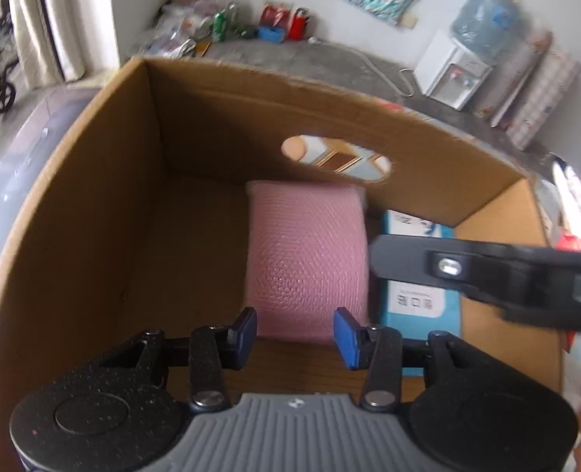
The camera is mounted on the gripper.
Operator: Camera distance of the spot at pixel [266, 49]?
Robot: 1172 millimetres, roughly.
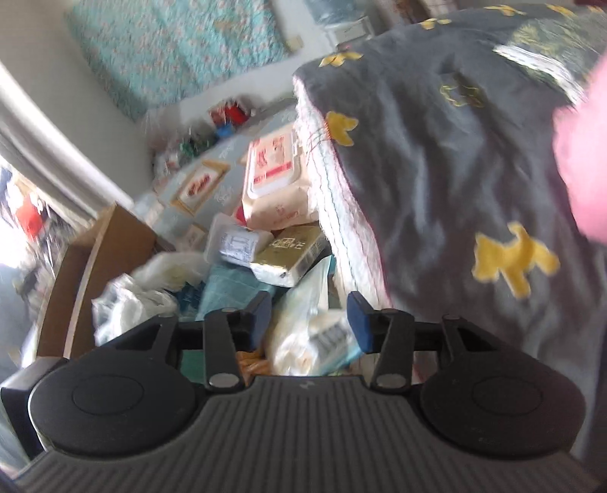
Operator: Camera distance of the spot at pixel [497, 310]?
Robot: 168 millimetres, roughly.
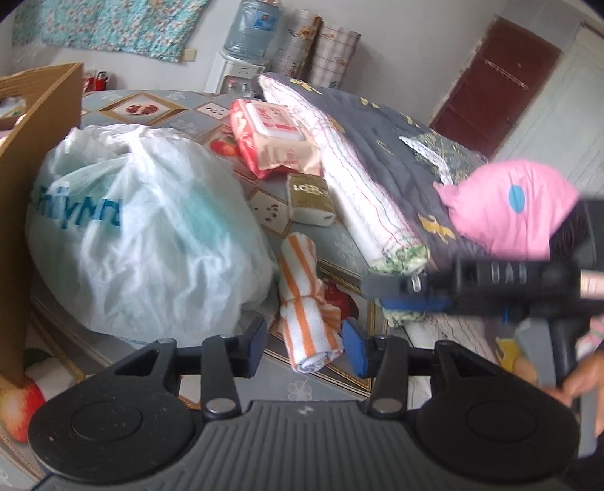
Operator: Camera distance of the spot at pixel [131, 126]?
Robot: 197 millimetres, roughly.
